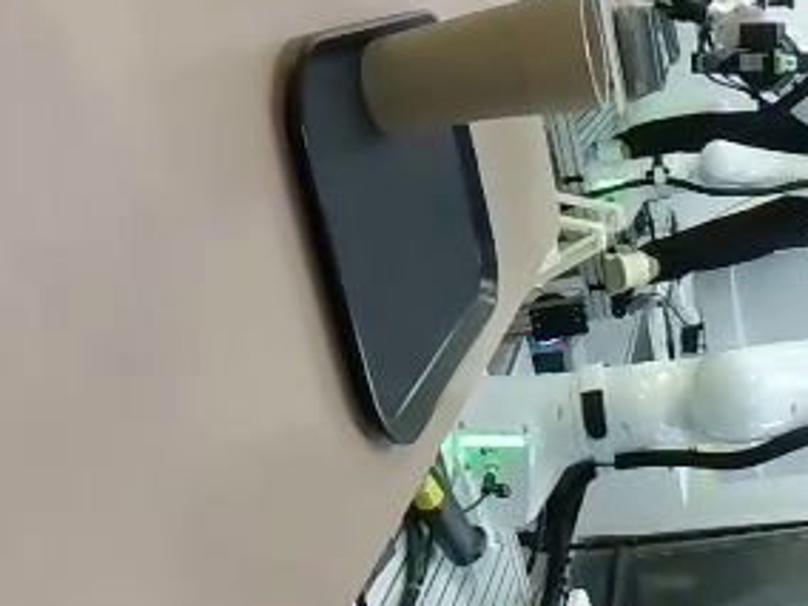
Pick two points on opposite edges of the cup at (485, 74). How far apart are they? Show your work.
Real span: about 6.9 cm
Endpoints: (472, 16), (495, 118)
Apparent span = sqrt((495 - 472)^2 + (118 - 16)^2) = 105 px
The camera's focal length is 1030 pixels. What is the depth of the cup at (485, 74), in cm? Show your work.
Distance = focal length * real span / apparent span = 1030 * 6.9 / 105 = 67.7 cm
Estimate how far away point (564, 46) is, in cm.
61.8
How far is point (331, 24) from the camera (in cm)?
66.2
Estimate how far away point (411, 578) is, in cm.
102.2
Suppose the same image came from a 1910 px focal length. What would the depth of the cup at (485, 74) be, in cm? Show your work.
Distance = focal length * real span / apparent span = 1910 * 6.9 / 105 = 125.5 cm
